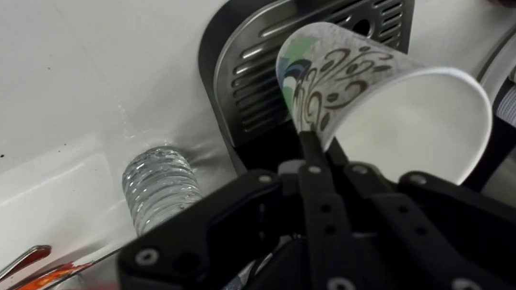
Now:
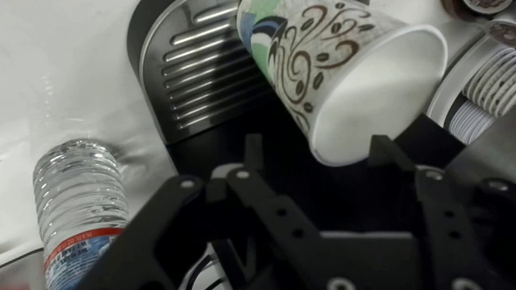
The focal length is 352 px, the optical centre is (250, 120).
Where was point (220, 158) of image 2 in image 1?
[284, 156]
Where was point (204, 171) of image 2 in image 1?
[270, 168]
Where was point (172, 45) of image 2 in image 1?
[241, 59]
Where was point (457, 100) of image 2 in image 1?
[505, 84]
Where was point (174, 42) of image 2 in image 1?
[244, 56]
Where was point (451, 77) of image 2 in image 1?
[497, 61]
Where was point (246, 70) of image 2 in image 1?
hidden
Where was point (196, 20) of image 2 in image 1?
[262, 35]
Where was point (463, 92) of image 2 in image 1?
[510, 77]
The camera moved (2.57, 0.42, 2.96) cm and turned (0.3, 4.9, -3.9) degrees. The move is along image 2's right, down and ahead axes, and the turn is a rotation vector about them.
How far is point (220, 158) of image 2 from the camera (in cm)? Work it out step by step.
In image 1: (284, 156)
Lens distortion: small
Without the rotation = (284, 156) rotated by (-0.3, -4.9, 3.9) degrees = (251, 159)
Shift in x = 251 - 220 = 31 px
Pixels from centre = 251 - 250 = 1 px
Depth = (focal length * move right - pixels from centre * move ahead) / shift = (352 * 2.57 - 1 * 2.96) / 31 = (904.64 - 2.96) / 31 = 901.68 / 31 = 29.1 cm
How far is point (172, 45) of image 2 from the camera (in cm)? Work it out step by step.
In image 1: (241, 59)
Lens distortion: small
Without the rotation = (241, 59) rotated by (-0.3, -4.9, 3.9) degrees = (215, 59)
Shift in x = 215 - 172 = 43 px
Pixels from centre = 215 - 250 = -35 px
Depth = (focal length * move right - pixels from centre * move ahead) / shift = (352 * 2.57 - (-35) * 2.96) / 43 = (904.64 - (-103.6)) / 43 = 1008.24 / 43 = 23.4 cm
